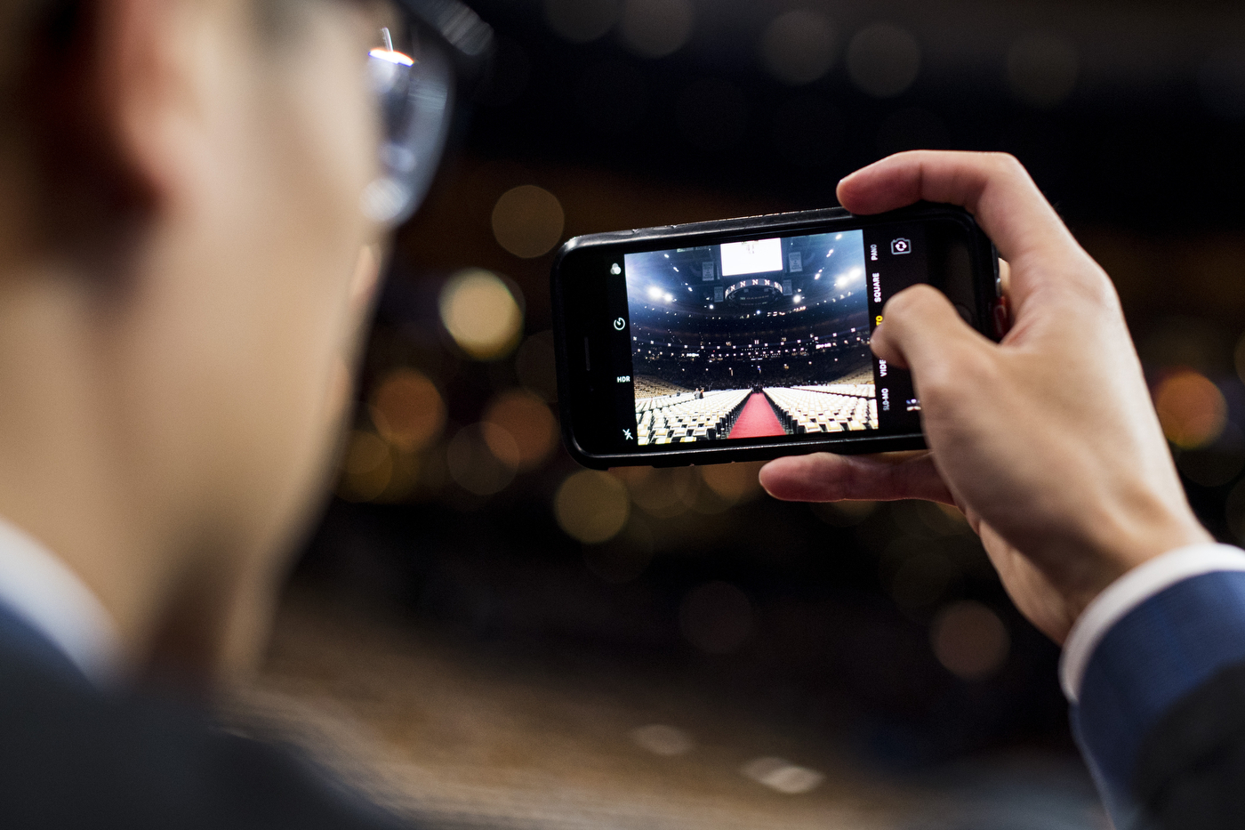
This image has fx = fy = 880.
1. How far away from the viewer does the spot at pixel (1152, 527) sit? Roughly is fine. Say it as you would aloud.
Twenty-one centimetres
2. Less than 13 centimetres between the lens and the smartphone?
No
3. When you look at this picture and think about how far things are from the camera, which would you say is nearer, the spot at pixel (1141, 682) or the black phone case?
The spot at pixel (1141, 682)
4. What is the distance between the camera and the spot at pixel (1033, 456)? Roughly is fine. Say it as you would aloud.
Twenty-one centimetres
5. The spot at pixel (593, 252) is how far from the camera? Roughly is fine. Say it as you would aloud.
Twenty-eight centimetres
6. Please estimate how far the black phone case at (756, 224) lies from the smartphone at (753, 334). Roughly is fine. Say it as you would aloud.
Three centimetres
